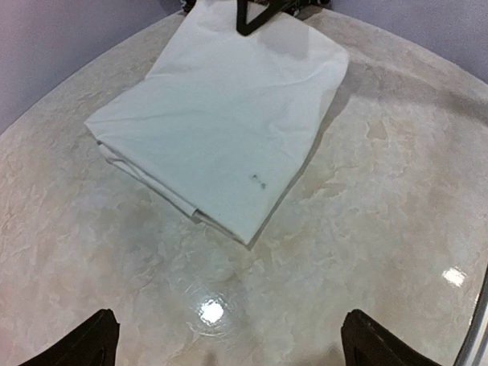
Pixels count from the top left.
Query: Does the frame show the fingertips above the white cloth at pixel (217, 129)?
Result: No.
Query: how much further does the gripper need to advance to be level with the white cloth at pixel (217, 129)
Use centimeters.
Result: Around 24.8cm forward.
